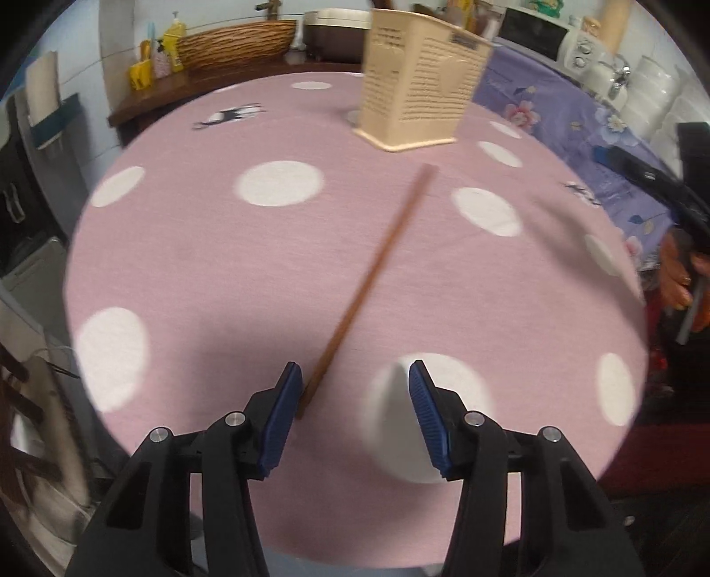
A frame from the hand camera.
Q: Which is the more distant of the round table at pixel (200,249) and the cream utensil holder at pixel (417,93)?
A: the cream utensil holder
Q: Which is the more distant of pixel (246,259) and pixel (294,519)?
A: pixel (246,259)
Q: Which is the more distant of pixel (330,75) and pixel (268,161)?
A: pixel (330,75)
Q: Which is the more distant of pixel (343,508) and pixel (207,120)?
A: pixel (207,120)
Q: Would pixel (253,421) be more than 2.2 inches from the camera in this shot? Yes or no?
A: yes
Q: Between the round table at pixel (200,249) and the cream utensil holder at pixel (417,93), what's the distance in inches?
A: 8.8 inches
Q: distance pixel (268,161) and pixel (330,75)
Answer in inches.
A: 16.0 inches
